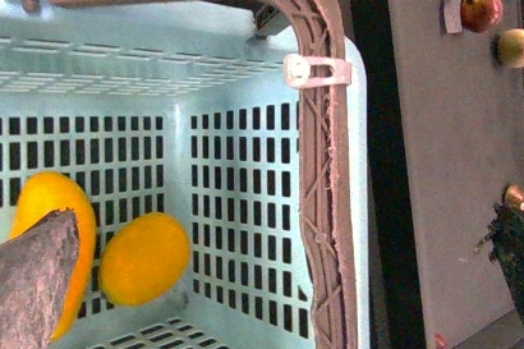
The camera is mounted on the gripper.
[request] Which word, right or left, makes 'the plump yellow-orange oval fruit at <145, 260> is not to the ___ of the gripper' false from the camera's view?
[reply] Left
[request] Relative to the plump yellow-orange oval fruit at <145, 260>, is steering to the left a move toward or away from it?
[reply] Toward
